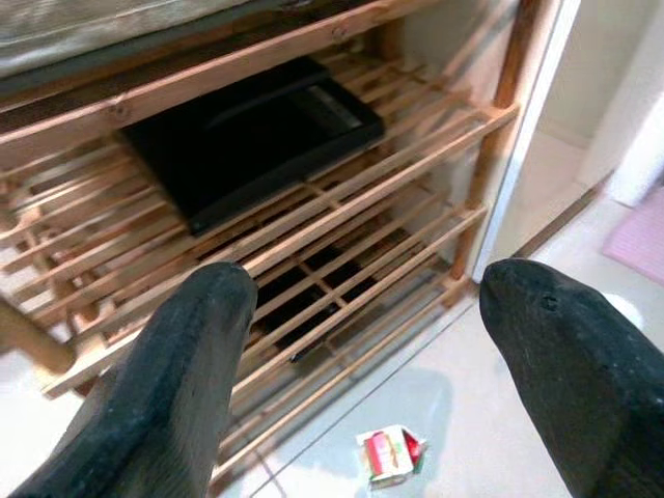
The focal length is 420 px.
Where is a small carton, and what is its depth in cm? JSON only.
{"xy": [390, 450], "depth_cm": 65.0}
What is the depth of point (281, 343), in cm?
60.7
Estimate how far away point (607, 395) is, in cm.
6.1
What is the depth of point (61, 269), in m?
0.42
